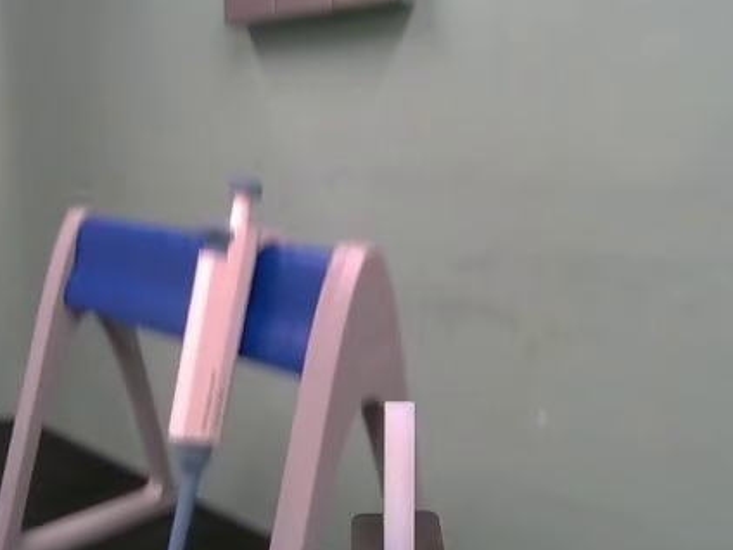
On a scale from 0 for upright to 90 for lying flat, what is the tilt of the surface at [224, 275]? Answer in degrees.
6
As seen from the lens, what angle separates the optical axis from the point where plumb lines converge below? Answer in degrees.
82
